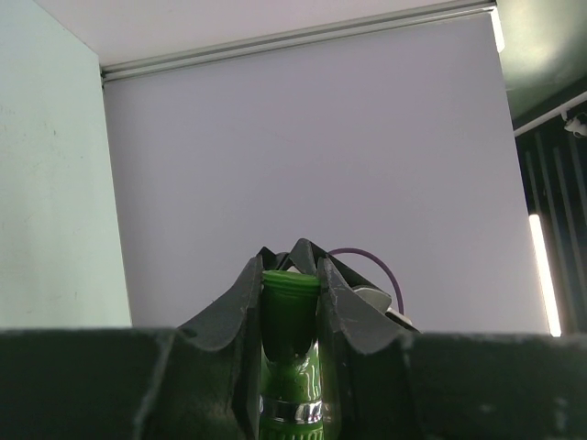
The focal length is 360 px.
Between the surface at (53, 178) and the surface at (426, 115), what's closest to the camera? The surface at (53, 178).
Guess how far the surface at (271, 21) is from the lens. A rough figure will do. ~0.80 m.
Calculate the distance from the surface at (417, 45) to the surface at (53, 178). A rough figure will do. ~0.82 m.
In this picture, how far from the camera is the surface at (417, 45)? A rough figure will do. ~0.85 m.
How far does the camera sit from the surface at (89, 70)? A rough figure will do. ~0.78 m.
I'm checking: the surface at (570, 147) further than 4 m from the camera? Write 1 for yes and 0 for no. 0
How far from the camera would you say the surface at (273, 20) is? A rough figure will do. ~0.80 m.
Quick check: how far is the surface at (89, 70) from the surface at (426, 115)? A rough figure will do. ~0.77 m.
